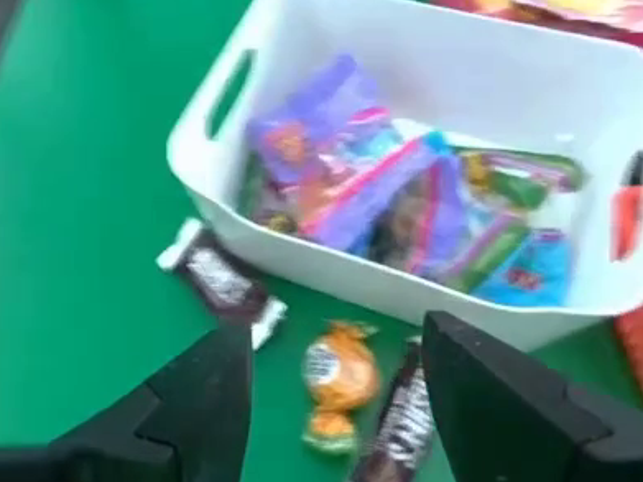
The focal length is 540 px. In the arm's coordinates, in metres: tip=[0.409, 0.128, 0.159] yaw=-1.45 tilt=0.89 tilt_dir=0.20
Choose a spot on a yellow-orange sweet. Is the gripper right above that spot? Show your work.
Yellow-orange sweet: at (337, 384)
Going straight down, the gripper lands at: (336, 467)
Error right in the picture ≈ 0.003 m
Error up in the picture ≈ 0.030 m
Picture right, in the arm's axes = (cos(yaw), sin(yaw)) = (cos(-1.45), sin(-1.45)) = (0.121, -0.993)
Picture up, in the arm's axes = (-sin(yaw), cos(yaw)) = (0.993, 0.121)
Move = error right · picture right + error up · picture up = 0.003 · (0.121, -0.993) + 0.030 · (0.993, 0.121) = (0.030, 0.001) m
New position = tip + move = (0.409, 0.128) + (0.030, 0.001) = (0.439, 0.129) m
Distance to move = √(0.030² + 0.001²) = 0.030 m
Lined up (within 0.02 m)? 0.030 ≥ 0.02, so no
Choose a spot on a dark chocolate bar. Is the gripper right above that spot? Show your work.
Dark chocolate bar: at (397, 438)
Going straight down, the gripper lands at: (336, 467)
Error right in the picture ≈ 0.027 m
Error up in the picture ≈ 0.010 m
Picture right, in the arm's axes = (cos(yaw), sin(yaw)) = (cos(-1.45), sin(-1.45)) = (0.121, -0.993)
Picture up, in the arm's axes = (-sin(yaw), cos(yaw)) = (0.993, 0.121)
Move = error right · picture right + error up · picture up = 0.027 · (0.121, -0.993) + 0.010 · (0.993, 0.121) = (0.013, -0.026) m
New position = tip + move = (0.409, 0.128) + (0.013, -0.026) = (0.422, 0.102) m
Distance to move = √(0.013² + (-0.026)²) = 0.029 m
Lined up (within 0.02 m)? 0.029 ≥ 0.02, so no
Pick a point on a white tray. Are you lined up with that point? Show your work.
White tray: at (418, 142)
Going straight down, the gripper lands at: (336, 467)
Error right in the picture ≈ 0.046 m
Error up in the picture ≈ 0.130 m
Picture right, in the arm's axes = (cos(yaw), sin(yaw)) = (cos(-1.45), sin(-1.45)) = (0.121, -0.993)
Picture up, in the arm's axes = (-sin(yaw), cos(yaw)) = (0.993, 0.121)
Move = error right · picture right + error up · picture up = 0.046 · (0.121, -0.993) + 0.130 · (0.993, 0.121) = (0.135, -0.030) m
New position = tip + move = (0.409, 0.128) + (0.135, -0.030) = (0.544, 0.098) m
Distance to move = √(0.135² + (-0.030)²) = 0.138 m
Lined up (within 0.02 m)? 0.138 ≥ 0.02, so no
